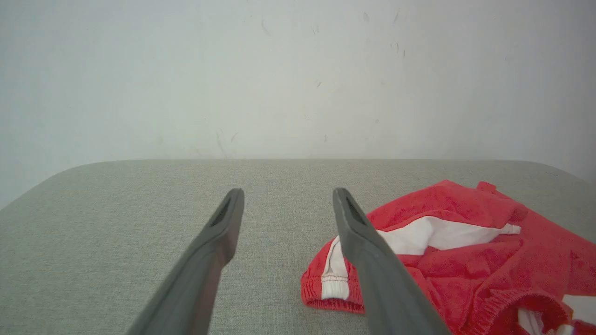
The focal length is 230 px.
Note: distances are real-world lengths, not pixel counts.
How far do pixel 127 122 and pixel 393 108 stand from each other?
0.631 metres

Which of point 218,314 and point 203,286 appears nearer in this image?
point 203,286

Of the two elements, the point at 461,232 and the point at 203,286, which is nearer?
the point at 203,286

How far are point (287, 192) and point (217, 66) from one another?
33.1 cm

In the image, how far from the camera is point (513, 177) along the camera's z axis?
15.65 inches

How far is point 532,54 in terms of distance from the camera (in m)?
0.500

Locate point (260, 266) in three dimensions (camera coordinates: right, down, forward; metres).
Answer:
(-0.036, 0.087, 0.223)

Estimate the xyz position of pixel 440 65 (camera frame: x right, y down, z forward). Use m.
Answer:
(0.324, -0.254, 0.504)

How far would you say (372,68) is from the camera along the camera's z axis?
19.66 inches

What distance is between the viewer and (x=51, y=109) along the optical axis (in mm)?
490

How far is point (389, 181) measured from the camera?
370 mm

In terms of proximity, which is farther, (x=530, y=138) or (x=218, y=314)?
(x=530, y=138)

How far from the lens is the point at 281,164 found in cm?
42.0

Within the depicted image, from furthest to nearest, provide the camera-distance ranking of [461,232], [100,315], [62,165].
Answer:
[62,165], [461,232], [100,315]

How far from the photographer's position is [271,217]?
0.284m

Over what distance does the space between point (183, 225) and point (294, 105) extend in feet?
1.216

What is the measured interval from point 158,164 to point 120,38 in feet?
0.889

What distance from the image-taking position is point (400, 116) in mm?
562

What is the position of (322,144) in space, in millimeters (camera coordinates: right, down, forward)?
(65, -86, 589)

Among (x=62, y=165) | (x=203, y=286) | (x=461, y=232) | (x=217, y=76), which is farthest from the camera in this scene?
(x=62, y=165)

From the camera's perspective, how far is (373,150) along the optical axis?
23.95 inches

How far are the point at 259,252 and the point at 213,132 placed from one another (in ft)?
1.324

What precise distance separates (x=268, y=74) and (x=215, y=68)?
0.112 metres
